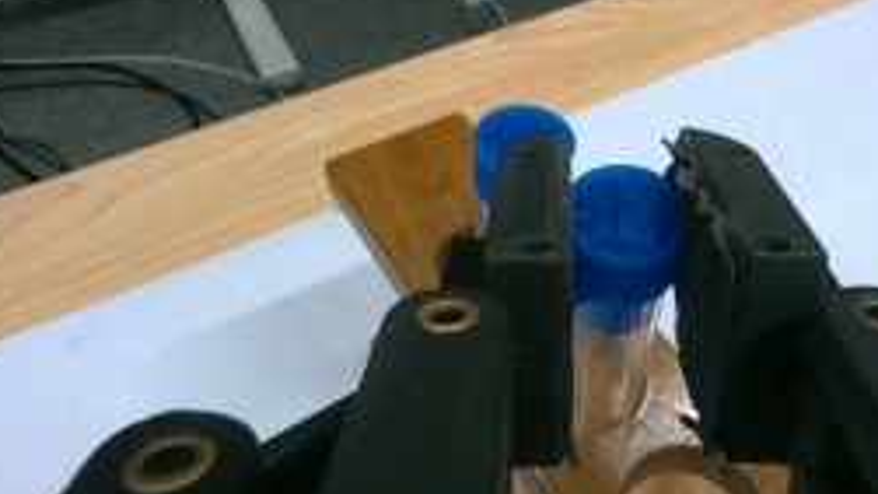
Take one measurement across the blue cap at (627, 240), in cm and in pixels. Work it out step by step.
Real span: about 2.1 cm
Endpoints: (627, 166), (627, 331)
Span in the image = 331 - 166 = 165 px
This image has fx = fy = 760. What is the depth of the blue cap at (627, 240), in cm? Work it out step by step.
Distance = focal length * real span / span in the image = 760 * 2.1 / 165 = 9.7 cm
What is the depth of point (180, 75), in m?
1.379
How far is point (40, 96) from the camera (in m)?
1.340
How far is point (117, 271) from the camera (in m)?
0.281
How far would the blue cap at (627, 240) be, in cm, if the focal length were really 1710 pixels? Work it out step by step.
Distance = focal length * real span / span in the image = 1710 * 2.1 / 165 = 21.8 cm
